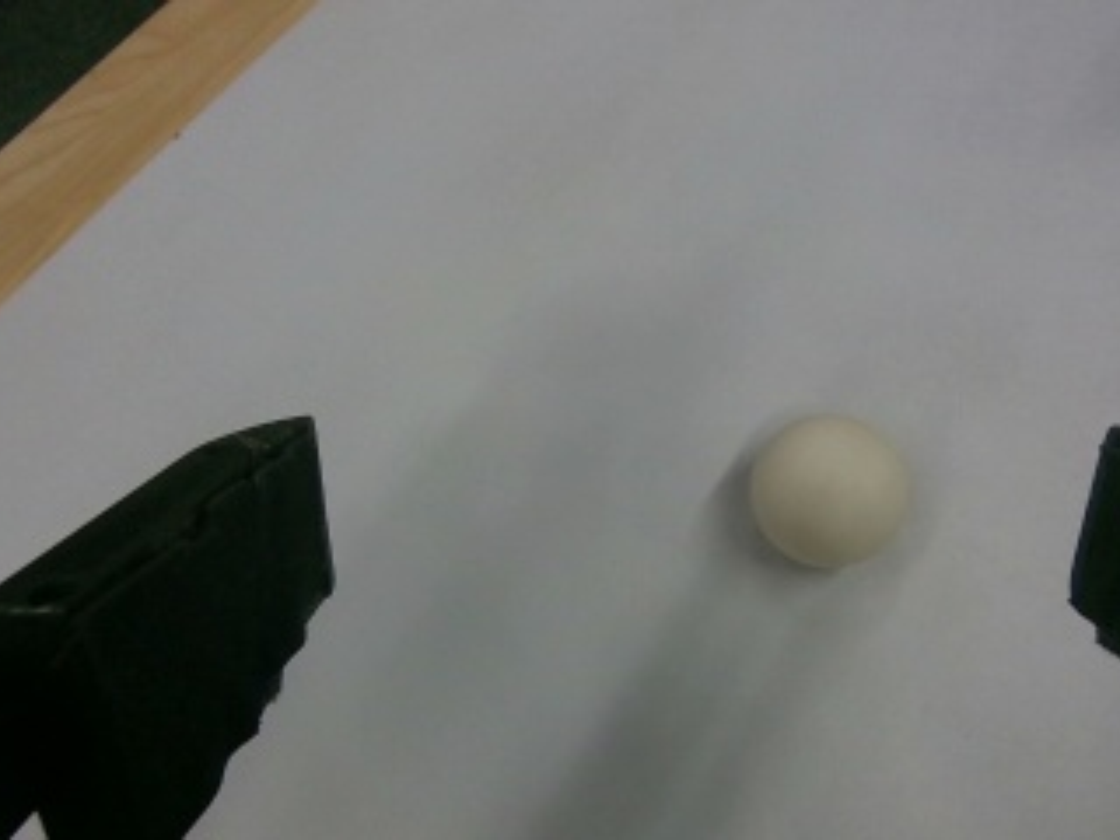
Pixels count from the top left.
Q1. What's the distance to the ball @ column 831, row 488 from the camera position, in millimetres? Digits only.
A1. 184

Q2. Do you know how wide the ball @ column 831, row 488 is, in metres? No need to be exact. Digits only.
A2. 0.04

